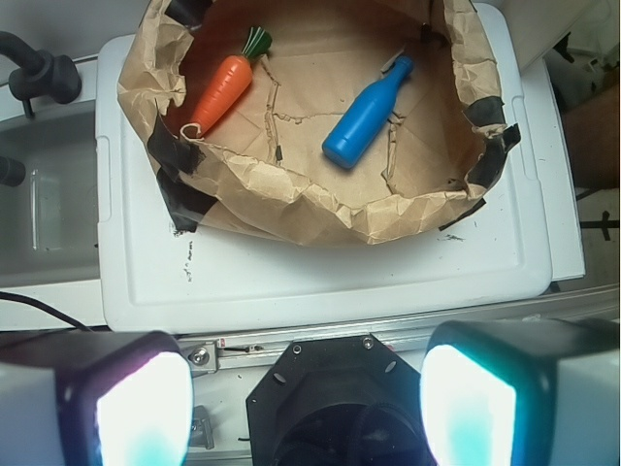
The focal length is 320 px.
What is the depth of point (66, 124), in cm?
31.2
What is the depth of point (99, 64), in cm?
31.2
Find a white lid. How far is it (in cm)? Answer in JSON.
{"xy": [320, 277], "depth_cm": 28.9}
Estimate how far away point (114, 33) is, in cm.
30.8
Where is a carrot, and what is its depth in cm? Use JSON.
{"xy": [221, 91], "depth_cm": 28.0}
